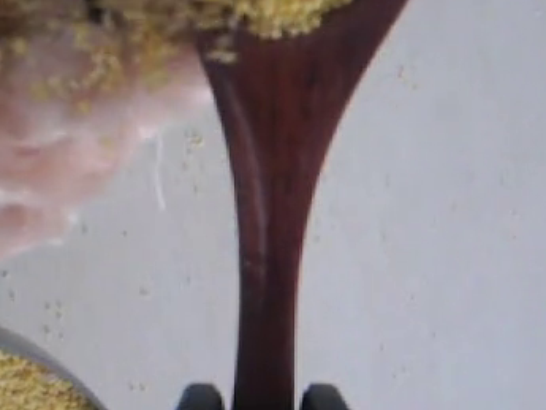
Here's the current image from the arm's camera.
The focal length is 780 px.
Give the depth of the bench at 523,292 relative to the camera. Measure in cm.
I'd say 43.3 cm.

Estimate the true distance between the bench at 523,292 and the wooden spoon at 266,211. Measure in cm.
That's roughly 36.2 cm.

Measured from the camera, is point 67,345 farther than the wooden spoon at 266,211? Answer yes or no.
yes

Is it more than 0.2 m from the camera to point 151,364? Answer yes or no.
yes

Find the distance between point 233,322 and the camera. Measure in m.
Maybe 0.320 m.

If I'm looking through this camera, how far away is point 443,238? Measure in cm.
38.7 cm.

